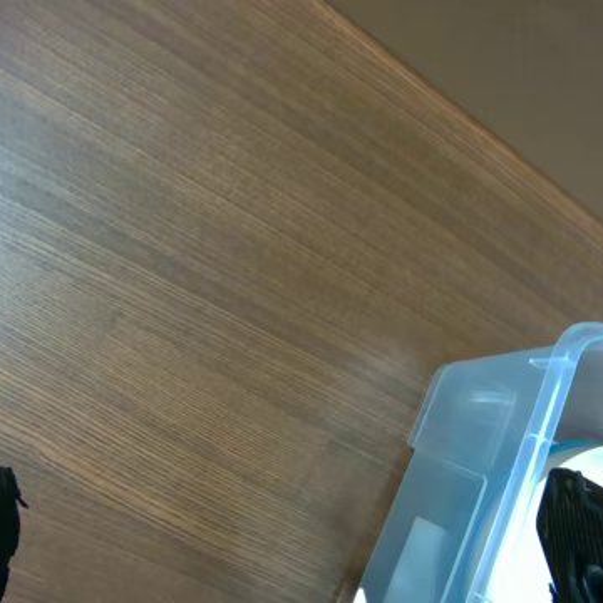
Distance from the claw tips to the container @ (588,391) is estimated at 0.308 m.
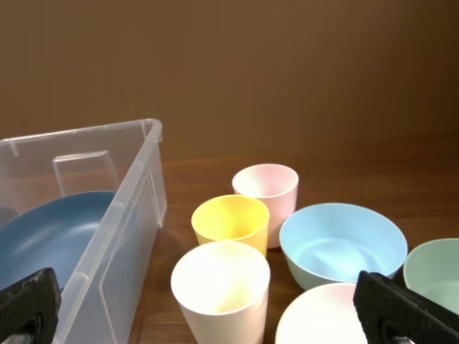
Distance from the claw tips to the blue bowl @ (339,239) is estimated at 0.309 m.
